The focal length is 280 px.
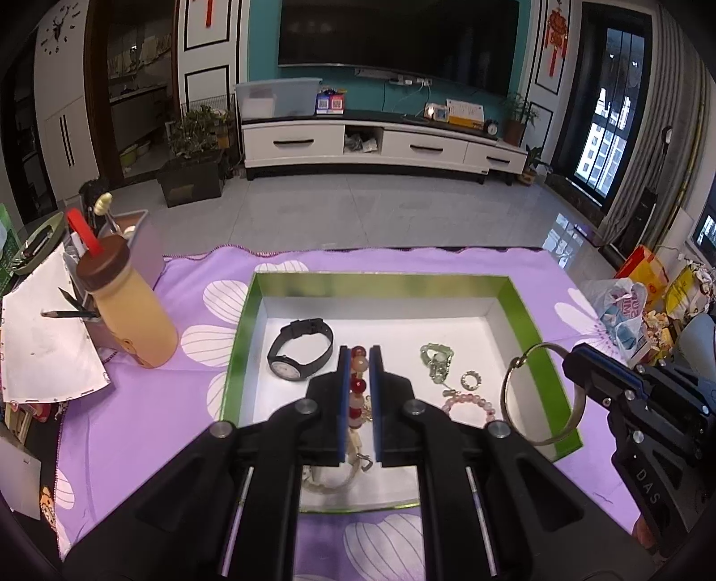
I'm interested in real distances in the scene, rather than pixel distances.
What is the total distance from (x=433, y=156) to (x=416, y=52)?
782 millimetres

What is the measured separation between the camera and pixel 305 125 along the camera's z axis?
54.22 inches

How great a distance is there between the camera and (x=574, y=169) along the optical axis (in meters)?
2.079

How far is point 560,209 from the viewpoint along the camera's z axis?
6.084ft

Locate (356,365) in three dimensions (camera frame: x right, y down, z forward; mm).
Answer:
(-1, 41, 135)

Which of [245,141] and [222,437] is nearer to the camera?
[222,437]

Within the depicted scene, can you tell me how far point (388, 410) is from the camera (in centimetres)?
8.0

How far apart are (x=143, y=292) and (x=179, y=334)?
0.272ft

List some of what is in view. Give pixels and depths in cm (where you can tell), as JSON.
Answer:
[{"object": "pink bead bracelet", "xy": [470, 405]}, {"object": "small ring", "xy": [471, 380]}, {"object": "black watch", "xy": [300, 351], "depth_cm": 27.7}, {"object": "green-rimmed box", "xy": [381, 283], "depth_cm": 27.5}, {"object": "green pendant", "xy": [436, 360], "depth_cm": 27.5}]

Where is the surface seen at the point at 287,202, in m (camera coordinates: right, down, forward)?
(-0.375, -0.436, 1.396)

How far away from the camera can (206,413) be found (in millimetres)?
216

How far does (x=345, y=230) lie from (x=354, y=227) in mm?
53

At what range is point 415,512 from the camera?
0.169 metres

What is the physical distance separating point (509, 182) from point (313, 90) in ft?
5.523

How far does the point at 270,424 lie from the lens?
0.070 metres

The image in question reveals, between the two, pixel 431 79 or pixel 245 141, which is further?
pixel 431 79

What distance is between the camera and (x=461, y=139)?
157.3 cm

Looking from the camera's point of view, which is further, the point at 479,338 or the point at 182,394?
the point at 479,338
